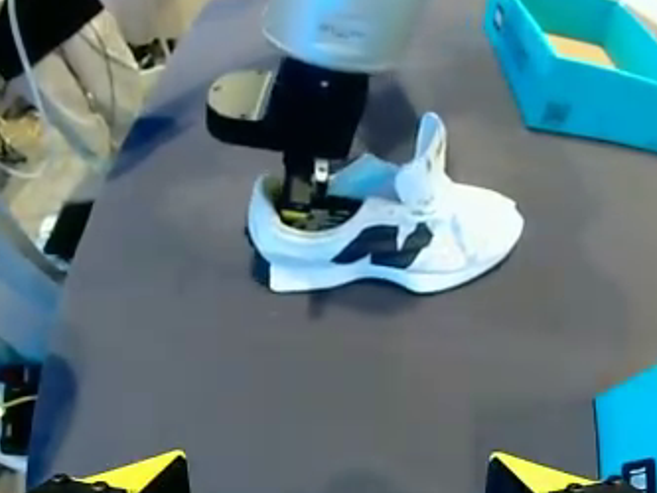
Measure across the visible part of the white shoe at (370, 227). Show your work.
Real span ≈ 24.9 cm
Opposite edges: (262, 269), (475, 187)
Apparent span = √((475 - 262)² + (269 - 187)²) = 228 px
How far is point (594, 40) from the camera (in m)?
0.66
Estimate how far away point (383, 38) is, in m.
0.20
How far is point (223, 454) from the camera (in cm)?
37.8
